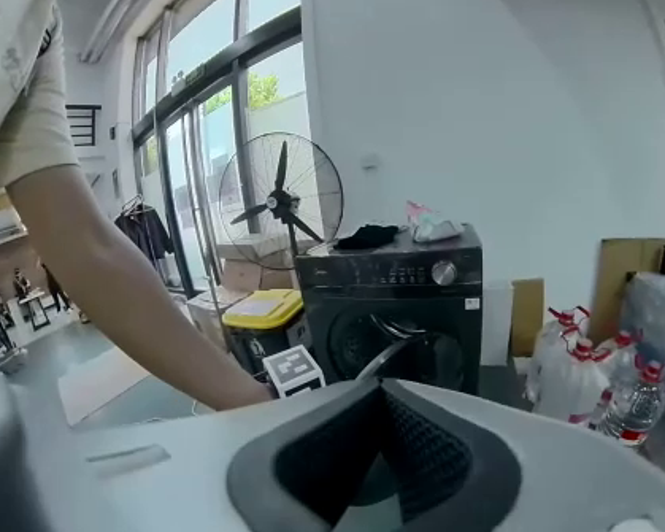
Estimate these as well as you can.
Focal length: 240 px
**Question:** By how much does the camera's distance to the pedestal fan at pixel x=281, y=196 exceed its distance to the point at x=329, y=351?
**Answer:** 438 millimetres.

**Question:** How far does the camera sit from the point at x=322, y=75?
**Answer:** 1287 millimetres.

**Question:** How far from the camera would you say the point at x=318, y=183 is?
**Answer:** 1439 millimetres.

